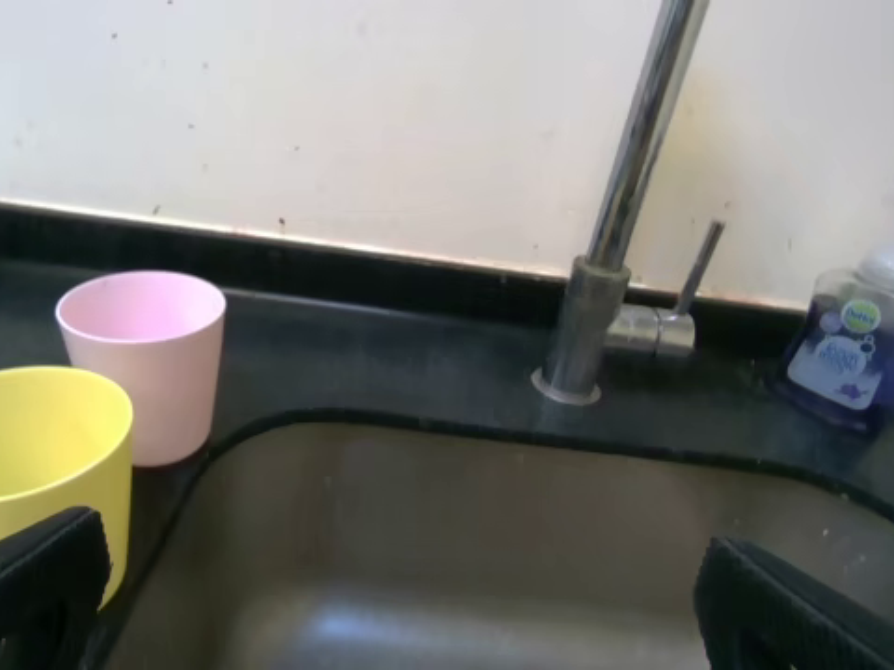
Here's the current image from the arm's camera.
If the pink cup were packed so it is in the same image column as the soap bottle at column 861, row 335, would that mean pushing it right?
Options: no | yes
yes
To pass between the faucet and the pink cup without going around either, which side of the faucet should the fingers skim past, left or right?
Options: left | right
left
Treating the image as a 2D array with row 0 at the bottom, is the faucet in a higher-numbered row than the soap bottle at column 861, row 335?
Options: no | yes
yes
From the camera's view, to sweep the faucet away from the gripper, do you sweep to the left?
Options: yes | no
no
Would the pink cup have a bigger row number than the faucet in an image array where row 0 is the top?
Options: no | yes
yes
